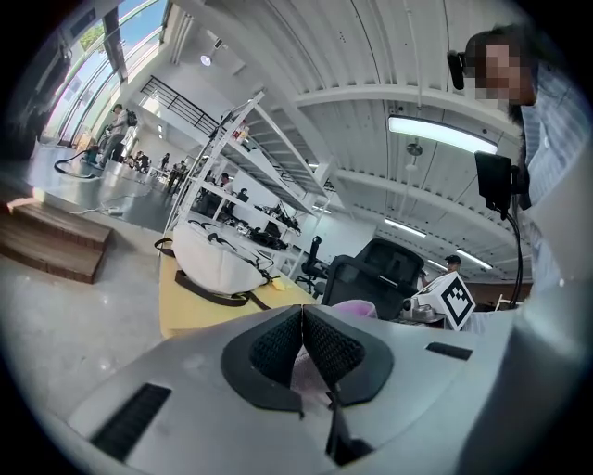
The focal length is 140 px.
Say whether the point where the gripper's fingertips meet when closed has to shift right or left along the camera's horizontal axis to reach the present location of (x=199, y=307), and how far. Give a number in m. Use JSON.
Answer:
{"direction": "left", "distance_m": 0.254}

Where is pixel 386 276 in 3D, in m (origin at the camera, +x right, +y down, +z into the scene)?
(0.388, 0.179, 0.558)

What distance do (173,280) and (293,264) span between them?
2546 mm

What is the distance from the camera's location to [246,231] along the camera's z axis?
1784 millimetres

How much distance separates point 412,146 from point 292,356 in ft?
6.789

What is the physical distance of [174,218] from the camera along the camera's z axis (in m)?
1.297

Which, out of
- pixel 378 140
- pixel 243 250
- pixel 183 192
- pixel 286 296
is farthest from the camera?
pixel 378 140

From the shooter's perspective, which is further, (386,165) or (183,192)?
(386,165)

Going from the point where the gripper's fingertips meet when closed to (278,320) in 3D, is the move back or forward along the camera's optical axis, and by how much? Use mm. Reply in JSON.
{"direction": "back", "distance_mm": 32}

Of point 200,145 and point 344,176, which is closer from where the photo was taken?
point 344,176

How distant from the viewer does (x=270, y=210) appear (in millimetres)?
1841

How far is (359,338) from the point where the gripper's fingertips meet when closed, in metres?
0.058

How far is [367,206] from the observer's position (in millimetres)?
4427

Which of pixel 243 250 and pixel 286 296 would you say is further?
pixel 243 250

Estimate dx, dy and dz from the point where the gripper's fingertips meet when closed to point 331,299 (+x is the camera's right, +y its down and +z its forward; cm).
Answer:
(15.9, 28.0, 59.5)

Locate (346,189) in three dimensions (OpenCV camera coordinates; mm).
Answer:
(1382, -1418, 3986)

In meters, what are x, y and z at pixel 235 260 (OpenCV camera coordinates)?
(-0.198, 0.072, 0.408)

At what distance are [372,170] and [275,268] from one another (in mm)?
3013

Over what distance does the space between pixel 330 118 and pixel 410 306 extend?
267.9 centimetres

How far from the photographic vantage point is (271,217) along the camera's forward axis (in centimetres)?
175.8

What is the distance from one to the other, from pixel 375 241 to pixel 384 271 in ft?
0.494

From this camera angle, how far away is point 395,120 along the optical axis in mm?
1059

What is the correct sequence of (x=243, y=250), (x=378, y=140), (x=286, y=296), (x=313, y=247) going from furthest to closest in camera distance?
(x=313, y=247)
(x=378, y=140)
(x=243, y=250)
(x=286, y=296)

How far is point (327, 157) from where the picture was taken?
9.220ft

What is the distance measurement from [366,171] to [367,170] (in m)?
0.045

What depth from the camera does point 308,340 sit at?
0.301ft

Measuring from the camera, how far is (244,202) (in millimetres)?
1340
